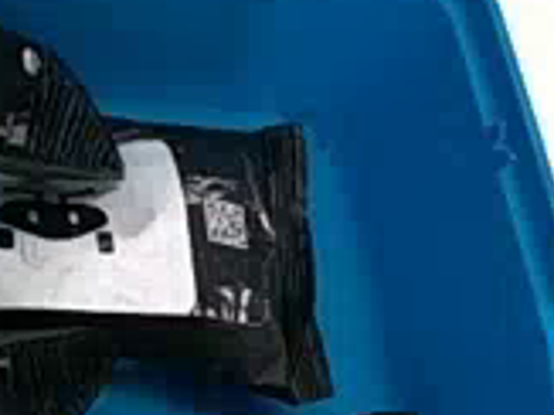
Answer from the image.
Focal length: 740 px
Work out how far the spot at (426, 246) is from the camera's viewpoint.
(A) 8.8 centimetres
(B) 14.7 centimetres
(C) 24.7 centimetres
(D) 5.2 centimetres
(C)

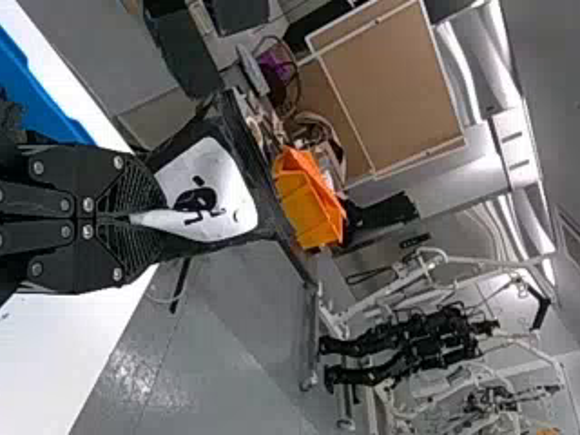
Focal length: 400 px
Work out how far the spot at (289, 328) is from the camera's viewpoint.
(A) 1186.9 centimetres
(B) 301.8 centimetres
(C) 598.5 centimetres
(B)

